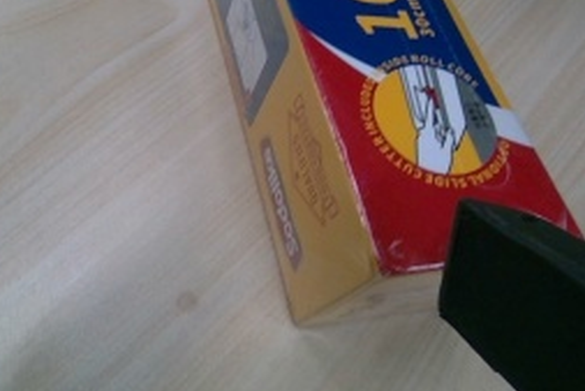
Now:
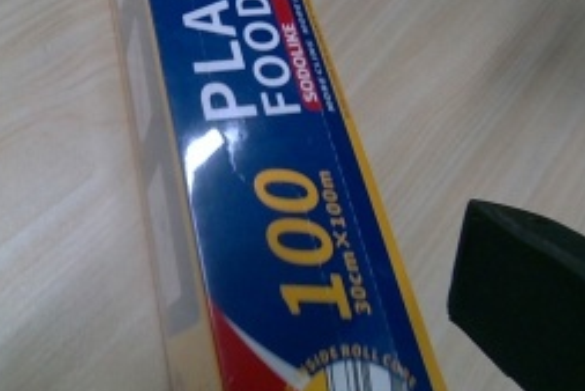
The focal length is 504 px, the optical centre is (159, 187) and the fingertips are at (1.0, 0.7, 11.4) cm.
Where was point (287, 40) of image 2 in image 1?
out of view
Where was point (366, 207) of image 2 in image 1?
out of view
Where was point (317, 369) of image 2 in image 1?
[392, 68]
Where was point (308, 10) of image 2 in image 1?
out of view
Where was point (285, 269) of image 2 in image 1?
[358, 5]
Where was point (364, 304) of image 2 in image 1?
[428, 30]
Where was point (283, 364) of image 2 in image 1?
[363, 64]
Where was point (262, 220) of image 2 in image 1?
out of view
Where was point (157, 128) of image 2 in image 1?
out of view
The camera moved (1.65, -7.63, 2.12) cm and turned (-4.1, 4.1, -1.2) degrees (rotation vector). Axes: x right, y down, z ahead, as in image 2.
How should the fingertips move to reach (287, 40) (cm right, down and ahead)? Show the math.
Same point in image 1: out of view, so can't triangulate
Depth ≈ 13.9 cm
Right of the camera = (x − centre x) × depth / focal length = (287 − 159) × 13.9 / 504 = 3.5 cm
Down from the camera = (y − centre y) × depth / focal length = (40 − 187) × 13.9 / 504 = -4.1 cm
From the fingertips = (right, down, depth) − fingertips = (3.5, -4.1, 13.9) − (1.0, 0.7, 11.4) = (2.5, -4.8, 2.5) cm
If I closed now, would that point be between the fingertips? no
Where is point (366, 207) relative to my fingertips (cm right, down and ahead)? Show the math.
Same point in image 1: out of view, so can't triangulate
Depth ≈ 12.3 cm
Right of the camera = (x − centre x) × depth / focal length = (366 − 159) × 12.3 / 504 = 5.1 cm
Down from the camera = (y − centre y) × depth / focal length = (207 − 187) × 12.3 / 504 = 0.5 cm
From the fingertips = (right, down, depth) − fingertips = (5.1, 0.5, 12.3) − (1.0, 0.7, 11.4) = (4.1, -0.2, 0.9) cm
If I closed now, would that point be between the fingertips? maybe
